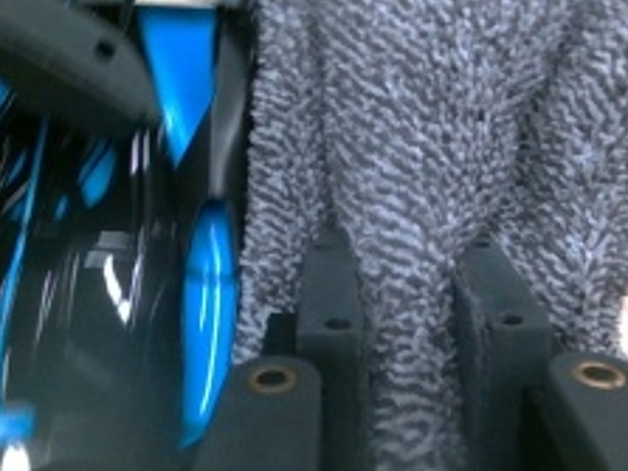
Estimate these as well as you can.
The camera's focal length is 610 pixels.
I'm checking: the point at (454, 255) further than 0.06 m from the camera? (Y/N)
Y

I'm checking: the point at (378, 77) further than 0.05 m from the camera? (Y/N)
Y

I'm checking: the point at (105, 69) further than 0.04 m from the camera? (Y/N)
Y

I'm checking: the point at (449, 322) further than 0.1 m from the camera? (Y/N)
N

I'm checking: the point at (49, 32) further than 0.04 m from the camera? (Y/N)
Y

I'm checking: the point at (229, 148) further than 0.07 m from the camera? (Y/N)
Y

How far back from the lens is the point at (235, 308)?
About 0.089 m

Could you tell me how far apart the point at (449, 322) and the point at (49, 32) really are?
About 0.070 m

